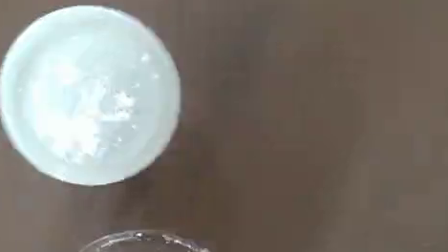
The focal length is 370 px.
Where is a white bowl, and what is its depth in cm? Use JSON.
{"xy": [90, 83], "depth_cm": 26.3}
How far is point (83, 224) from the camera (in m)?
0.307
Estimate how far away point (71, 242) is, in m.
0.308
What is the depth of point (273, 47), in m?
0.307
